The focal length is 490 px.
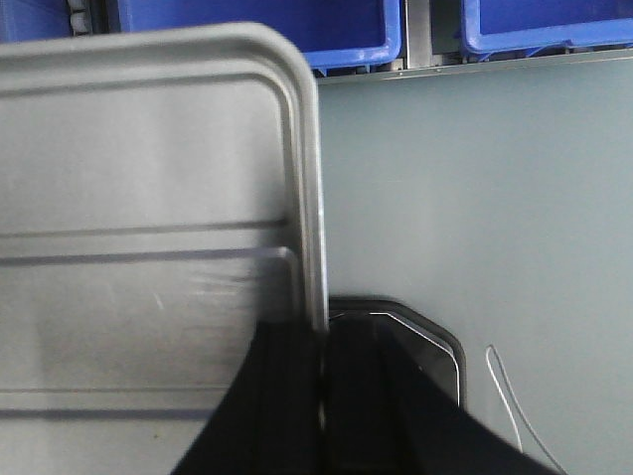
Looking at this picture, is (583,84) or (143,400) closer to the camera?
(143,400)

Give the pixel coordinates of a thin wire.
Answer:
(504, 397)

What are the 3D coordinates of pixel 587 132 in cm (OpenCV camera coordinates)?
(52.5, -20.4, 95.4)

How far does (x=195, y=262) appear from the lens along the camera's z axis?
12.3cm

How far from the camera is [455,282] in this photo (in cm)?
94.3

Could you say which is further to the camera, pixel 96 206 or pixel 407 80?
pixel 407 80

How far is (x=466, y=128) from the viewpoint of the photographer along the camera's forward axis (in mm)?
979

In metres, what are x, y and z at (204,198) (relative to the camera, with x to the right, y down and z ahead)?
(-0.027, -0.010, 0.119)

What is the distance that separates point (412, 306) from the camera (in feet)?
3.398

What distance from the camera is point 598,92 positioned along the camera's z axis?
0.933m

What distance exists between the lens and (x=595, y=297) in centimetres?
102.6

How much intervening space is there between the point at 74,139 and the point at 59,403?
7.1 centimetres

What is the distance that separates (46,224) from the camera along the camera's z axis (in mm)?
125

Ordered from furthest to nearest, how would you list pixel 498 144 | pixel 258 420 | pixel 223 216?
pixel 498 144 → pixel 223 216 → pixel 258 420

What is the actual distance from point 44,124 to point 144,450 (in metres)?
0.089

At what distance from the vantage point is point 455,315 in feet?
3.188

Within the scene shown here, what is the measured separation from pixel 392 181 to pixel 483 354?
42.4 cm

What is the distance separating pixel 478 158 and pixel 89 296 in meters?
0.890
